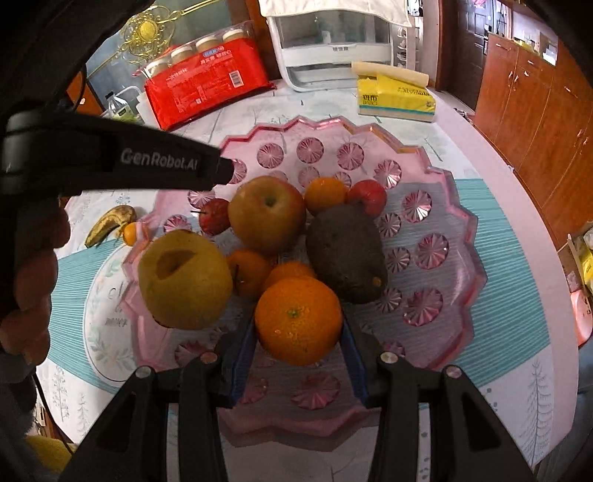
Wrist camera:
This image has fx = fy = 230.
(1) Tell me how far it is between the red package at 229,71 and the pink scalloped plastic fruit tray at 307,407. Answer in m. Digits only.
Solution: 0.593
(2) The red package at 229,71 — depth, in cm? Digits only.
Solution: 37.4
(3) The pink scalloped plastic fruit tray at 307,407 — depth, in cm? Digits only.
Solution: 10.0
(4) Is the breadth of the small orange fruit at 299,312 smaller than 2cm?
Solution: No.
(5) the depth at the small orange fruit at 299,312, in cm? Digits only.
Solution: 10.1
